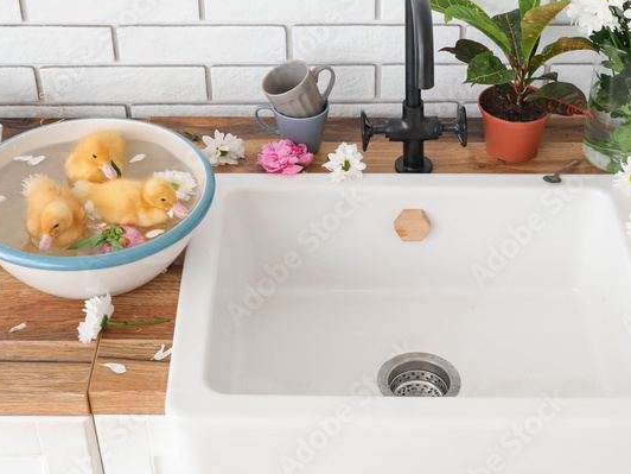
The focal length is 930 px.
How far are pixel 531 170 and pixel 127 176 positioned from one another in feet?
1.94

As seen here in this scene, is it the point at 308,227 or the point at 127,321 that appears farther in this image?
the point at 308,227

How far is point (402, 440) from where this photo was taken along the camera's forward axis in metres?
1.03

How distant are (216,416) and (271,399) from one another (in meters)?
0.06

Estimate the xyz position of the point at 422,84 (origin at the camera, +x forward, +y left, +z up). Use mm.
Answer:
(1135, -132, 186)

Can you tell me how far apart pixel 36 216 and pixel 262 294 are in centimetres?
38

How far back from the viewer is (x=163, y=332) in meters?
1.17

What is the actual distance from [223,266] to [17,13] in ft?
1.76

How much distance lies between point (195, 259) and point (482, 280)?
44 cm

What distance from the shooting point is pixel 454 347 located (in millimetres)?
1329

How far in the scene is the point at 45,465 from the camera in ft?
3.85

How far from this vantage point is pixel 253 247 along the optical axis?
142cm

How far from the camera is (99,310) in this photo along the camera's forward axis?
115 cm

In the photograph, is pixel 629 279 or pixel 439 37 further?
pixel 439 37

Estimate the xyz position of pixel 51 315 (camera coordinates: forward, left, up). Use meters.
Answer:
(1.20, 0.33, -0.10)

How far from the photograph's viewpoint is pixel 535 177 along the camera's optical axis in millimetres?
1371

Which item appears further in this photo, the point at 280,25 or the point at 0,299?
the point at 280,25

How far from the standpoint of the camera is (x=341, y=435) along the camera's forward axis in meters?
1.03

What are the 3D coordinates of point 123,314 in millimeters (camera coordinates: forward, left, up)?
(1194, 238, -97)

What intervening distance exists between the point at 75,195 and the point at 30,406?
0.28 m

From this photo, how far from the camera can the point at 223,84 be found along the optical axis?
1.55 meters
